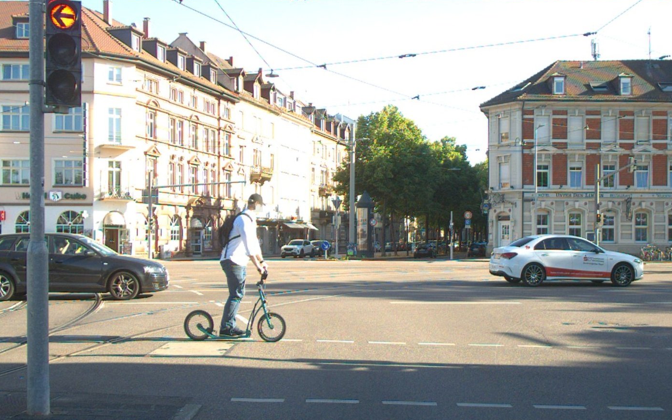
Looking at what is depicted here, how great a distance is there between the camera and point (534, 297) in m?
18.2

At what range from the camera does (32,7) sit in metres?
6.14

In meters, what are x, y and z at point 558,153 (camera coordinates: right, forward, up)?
(16.59, 57.61, 4.00)

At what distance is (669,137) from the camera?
57.8 m

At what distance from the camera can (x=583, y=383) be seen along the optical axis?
8011 mm

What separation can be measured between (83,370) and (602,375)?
5611 mm

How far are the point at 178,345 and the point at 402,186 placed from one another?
63120 mm

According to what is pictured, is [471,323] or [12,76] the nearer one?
[471,323]

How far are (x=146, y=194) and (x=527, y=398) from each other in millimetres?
54106

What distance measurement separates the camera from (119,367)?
8.25m

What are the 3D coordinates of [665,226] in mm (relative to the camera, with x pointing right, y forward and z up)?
(24567, 57327, -1191)

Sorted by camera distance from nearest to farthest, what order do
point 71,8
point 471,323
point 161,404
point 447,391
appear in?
point 71,8
point 161,404
point 447,391
point 471,323

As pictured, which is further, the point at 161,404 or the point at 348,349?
the point at 348,349

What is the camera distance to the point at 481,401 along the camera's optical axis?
23.2ft

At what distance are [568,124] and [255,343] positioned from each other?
5163 cm

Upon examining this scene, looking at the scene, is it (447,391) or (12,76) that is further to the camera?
(12,76)

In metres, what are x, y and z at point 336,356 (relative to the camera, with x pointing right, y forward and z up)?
(0.01, 9.38, -1.70)

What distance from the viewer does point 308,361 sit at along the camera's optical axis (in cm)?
893

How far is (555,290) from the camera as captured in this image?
20335 mm

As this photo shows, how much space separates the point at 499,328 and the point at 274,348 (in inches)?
168

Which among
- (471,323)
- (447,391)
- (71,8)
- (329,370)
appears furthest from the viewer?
(471,323)

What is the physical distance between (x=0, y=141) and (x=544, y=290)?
48.7 m

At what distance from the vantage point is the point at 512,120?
191 feet
